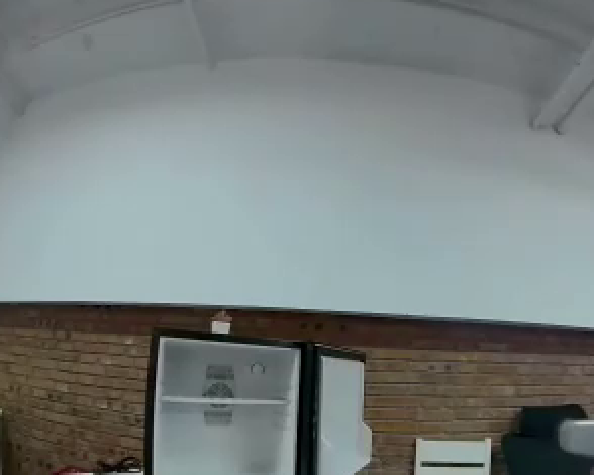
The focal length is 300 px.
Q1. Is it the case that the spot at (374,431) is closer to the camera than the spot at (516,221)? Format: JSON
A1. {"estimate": true}

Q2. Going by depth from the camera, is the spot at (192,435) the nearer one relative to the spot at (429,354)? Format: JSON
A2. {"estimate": true}

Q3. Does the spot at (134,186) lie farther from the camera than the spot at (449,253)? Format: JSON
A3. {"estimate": true}

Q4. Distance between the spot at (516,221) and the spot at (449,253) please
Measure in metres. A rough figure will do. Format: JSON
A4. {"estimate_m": 0.5}

